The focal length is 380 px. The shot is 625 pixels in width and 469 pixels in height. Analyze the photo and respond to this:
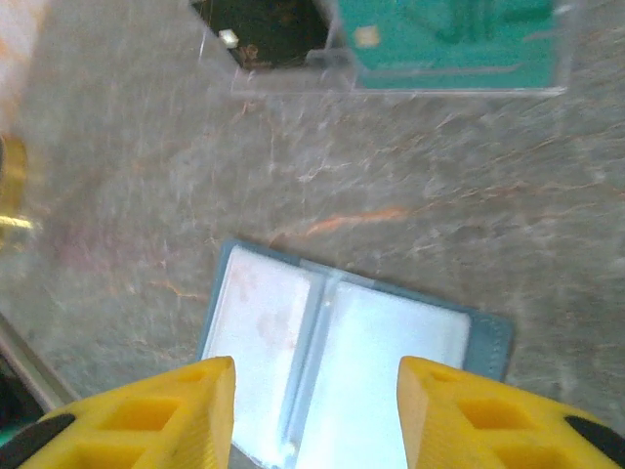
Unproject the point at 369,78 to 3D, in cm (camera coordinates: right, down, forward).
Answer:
(2.6, -7.6, 18.9)

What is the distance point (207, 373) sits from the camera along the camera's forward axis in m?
0.079

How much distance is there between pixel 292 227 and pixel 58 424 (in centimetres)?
15.6

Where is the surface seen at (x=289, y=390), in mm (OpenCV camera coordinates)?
(-13, 77, 184)

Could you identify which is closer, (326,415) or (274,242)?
(326,415)

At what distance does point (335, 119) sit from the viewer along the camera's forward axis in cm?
20.8

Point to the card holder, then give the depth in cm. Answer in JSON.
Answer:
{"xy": [264, 313], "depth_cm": 20.0}

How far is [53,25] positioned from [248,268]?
49.5cm

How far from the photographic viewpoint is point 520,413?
66 mm

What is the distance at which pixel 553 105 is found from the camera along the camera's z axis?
0.492 ft

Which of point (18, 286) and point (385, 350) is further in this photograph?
point (18, 286)

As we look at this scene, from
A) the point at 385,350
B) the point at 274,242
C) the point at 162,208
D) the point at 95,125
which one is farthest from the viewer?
the point at 95,125

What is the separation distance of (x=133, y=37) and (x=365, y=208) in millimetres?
313

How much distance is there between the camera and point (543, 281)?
141 mm

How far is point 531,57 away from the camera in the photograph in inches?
5.59

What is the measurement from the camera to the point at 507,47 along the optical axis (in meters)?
0.143

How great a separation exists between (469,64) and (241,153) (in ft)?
0.468

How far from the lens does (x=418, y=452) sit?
3.01 inches
